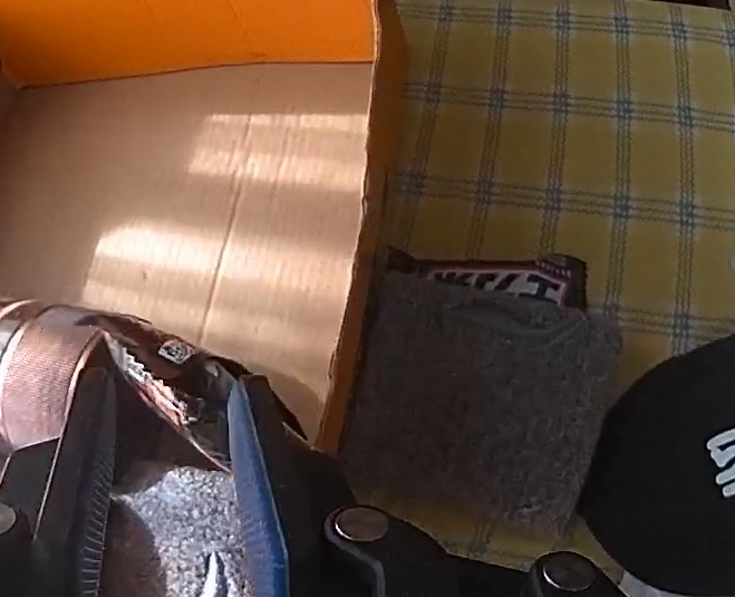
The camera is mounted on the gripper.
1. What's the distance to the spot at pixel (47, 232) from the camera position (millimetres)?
312mm
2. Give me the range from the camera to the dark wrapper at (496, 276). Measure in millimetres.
246mm
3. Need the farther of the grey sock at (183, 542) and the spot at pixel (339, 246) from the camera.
the spot at pixel (339, 246)
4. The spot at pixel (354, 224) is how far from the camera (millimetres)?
279mm
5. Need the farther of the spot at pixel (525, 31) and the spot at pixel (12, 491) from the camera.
the spot at pixel (525, 31)
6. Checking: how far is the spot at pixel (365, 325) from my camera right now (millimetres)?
214mm
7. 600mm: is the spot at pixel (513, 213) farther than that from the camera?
no
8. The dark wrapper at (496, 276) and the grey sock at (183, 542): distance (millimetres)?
140mm
